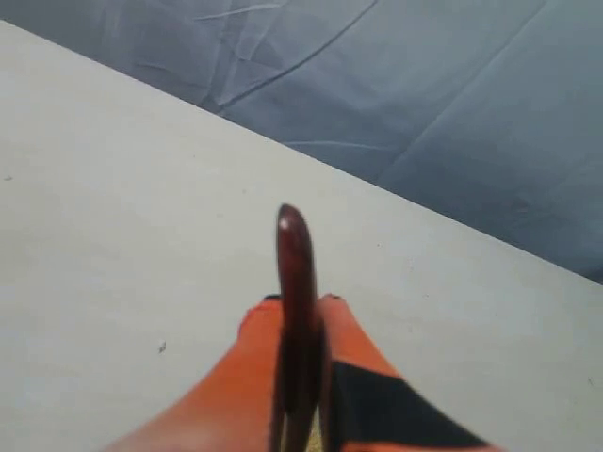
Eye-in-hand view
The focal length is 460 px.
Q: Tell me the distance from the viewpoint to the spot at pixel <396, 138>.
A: approx. 24.0 in
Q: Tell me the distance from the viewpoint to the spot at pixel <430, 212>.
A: approx. 21.0 in
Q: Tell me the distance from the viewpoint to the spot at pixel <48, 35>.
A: approx. 19.1 in
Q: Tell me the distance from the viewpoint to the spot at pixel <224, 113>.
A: approx. 22.2 in
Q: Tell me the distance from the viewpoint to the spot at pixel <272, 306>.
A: approx. 4.3 in
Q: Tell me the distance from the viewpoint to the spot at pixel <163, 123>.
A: approx. 14.5 in
